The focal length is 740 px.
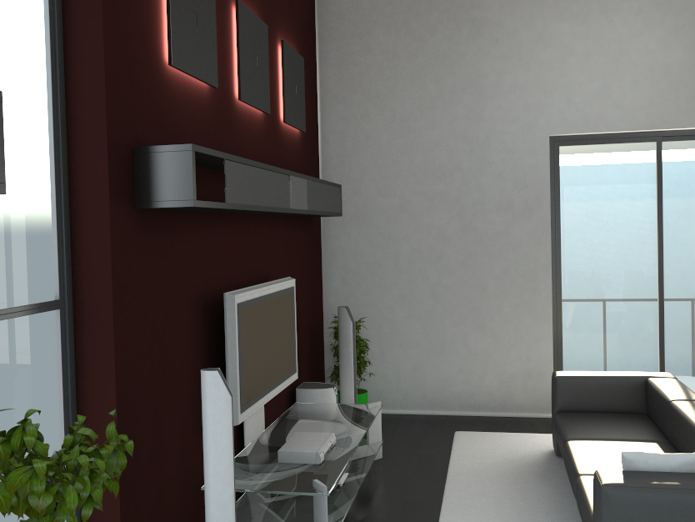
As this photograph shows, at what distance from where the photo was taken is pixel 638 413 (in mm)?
5744

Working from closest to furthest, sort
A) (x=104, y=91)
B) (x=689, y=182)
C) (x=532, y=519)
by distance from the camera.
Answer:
1. (x=104, y=91)
2. (x=532, y=519)
3. (x=689, y=182)

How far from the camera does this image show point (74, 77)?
3.34 metres

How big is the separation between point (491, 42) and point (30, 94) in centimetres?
502

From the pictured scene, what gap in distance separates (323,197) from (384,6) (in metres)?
2.28

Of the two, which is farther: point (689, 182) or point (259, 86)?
point (689, 182)

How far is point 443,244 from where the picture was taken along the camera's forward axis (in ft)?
23.9

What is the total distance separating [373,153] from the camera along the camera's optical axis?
7366 millimetres

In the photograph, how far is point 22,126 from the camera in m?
3.06

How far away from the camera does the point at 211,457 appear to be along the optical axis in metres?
3.70

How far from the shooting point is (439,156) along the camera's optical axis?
23.8 feet

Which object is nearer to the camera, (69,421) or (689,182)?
(69,421)

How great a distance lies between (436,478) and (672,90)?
4153 mm

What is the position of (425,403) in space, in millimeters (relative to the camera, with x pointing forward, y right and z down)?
(7385, 775, 1413)

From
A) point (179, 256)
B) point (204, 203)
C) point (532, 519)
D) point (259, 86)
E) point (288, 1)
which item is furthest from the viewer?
point (288, 1)

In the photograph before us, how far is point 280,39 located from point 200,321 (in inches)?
112

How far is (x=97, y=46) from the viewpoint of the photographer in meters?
3.31

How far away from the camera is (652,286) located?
7.02m

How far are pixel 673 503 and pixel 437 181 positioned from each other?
14.4ft

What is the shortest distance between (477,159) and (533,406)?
2446mm

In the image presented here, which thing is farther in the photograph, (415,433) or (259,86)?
(415,433)

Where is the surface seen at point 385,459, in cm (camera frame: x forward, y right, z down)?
(597, 30, 159)

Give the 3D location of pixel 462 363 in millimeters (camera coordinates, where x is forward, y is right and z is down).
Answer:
(7295, 1126, 1003)
